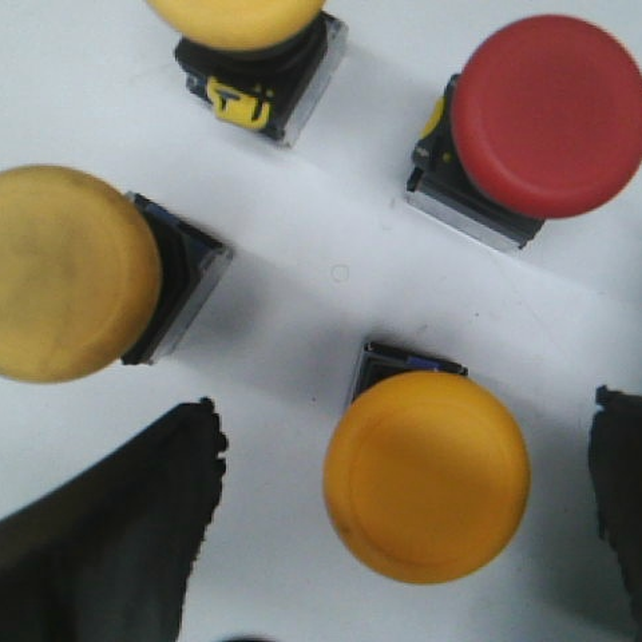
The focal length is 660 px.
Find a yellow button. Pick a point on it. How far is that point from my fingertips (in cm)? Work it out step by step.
Where the fingertips would meet: pixel (403, 481), depth ≈ 11.6 cm
Yellow button: pixel (66, 250), depth ≈ 11.5 cm
Ahead = object depth - fingertip depth = 11.5 - 11.6 = -0.1 cm
Right of the fingertips ≈ -5.8 cm
Down from the fingertips ≈ -4.1 cm
Straight-line distance = √(ahead² + right² + down²) = √((-0.1)² + (-5.8)² + (-4.1)²) = 7.1 cm
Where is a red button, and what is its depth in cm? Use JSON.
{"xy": [551, 106], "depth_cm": 12.5}
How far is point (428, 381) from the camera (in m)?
0.12
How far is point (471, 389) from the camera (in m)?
0.12
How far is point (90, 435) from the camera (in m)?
0.19
